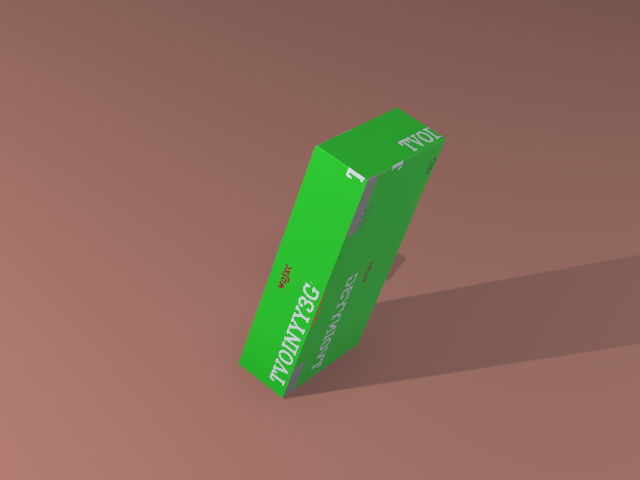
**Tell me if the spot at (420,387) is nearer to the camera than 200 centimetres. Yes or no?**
yes

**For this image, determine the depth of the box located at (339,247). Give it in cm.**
71.4

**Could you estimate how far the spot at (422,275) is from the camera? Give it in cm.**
94.4

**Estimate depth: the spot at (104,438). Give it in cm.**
71.7

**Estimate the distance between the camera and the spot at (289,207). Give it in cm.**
96.4

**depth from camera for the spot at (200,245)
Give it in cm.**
89.1

